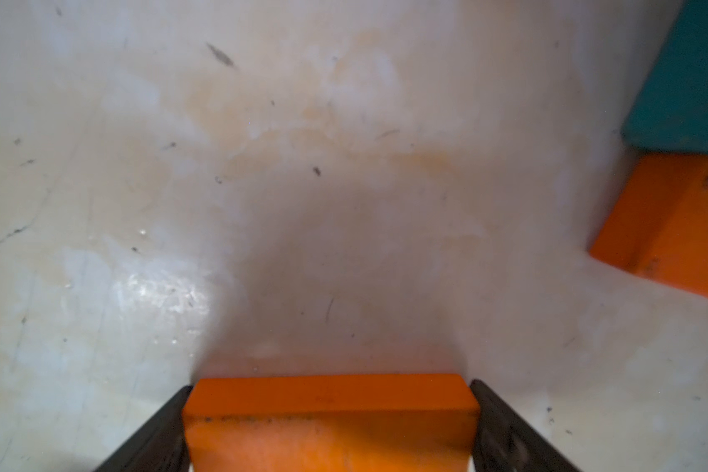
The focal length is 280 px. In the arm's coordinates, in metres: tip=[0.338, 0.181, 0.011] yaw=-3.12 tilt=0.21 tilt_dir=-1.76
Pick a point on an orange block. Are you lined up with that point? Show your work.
Orange block: pixel (326, 428)
Going straight down, the gripper lands at: (321, 407)
Gap right in the image ≈ 0.000 m
Gap up in the image ≈ 0.004 m
Image right, in the arm's axes = (cos(yaw), sin(yaw)) = (cos(-3.12), sin(-3.12)) = (-1.000, -0.022)
Image up, in the arm's axes = (-sin(yaw), cos(yaw)) = (0.022, -1.000)
Move = gap right × image right + gap up × image up = 0.000 × (-1.000, -0.022) + 0.004 × (0.022, -1.000) = (0.000, -0.004) m
Goal = tip + move = (0.338, 0.181) + (0.000, -0.004) = (0.338, 0.177) m
Length of the move = √(0.000² + (-0.004)²) = 0.004 m
Lined up (within 0.02 m)? 0.004 < 0.02, so yes
